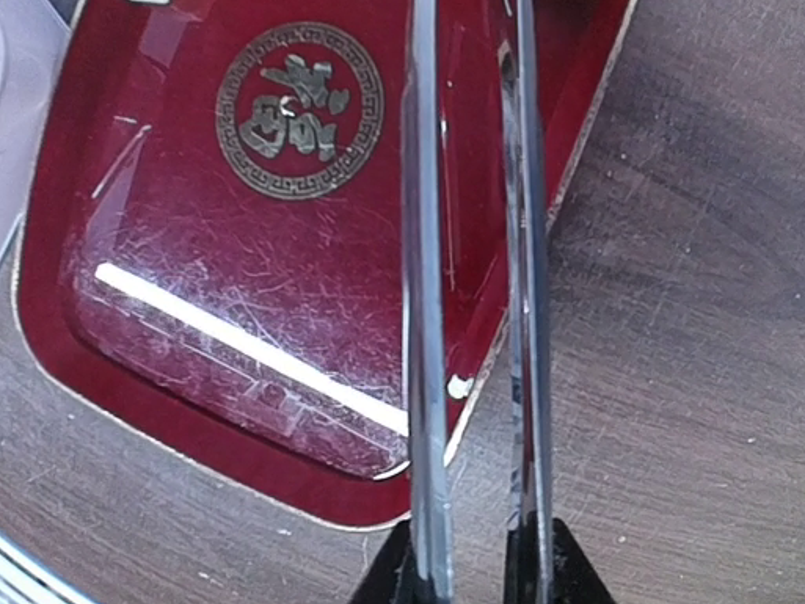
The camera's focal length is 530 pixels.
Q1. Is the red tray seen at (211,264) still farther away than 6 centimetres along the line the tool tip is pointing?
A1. Yep

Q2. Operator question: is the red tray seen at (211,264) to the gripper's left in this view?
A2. Yep

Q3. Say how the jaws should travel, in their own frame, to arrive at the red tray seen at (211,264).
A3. Left by 8.7 centimetres, up by 2.1 centimetres, forward by 8.2 centimetres

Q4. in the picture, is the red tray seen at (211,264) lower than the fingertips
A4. Nope

